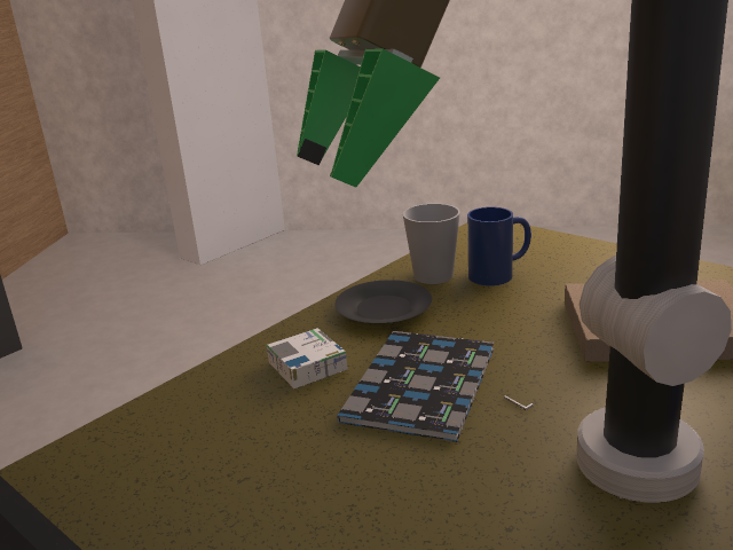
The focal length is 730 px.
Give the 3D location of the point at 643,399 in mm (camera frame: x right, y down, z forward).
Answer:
(244, 110, 644)

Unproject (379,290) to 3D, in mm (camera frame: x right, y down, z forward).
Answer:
(20, 23, 1095)

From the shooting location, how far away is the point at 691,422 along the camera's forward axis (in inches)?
30.20

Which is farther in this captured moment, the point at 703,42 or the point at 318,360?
the point at 318,360

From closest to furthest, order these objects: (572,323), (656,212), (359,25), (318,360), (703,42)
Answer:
(359,25), (703,42), (656,212), (318,360), (572,323)

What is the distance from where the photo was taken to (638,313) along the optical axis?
1.978 ft

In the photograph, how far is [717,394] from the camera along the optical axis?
31.83 inches

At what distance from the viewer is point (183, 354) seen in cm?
270.5

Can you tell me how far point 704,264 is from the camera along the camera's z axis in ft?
3.677

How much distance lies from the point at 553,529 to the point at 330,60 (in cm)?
44.0

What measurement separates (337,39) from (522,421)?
18.58 inches

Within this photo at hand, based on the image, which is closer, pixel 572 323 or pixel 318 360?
pixel 318 360

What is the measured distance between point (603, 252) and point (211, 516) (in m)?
0.776

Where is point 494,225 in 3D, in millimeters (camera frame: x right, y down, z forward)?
(186, -73, 1063)

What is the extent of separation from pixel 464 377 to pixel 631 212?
0.333 m

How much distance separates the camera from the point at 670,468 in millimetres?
653

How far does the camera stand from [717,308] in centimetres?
60.1

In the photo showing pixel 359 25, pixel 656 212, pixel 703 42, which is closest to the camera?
pixel 359 25

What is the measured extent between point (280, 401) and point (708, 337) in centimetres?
46.9

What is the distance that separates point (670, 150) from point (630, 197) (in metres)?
0.050

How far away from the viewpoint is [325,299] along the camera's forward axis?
1099mm

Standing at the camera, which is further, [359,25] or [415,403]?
[415,403]

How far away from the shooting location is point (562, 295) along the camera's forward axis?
1.058m
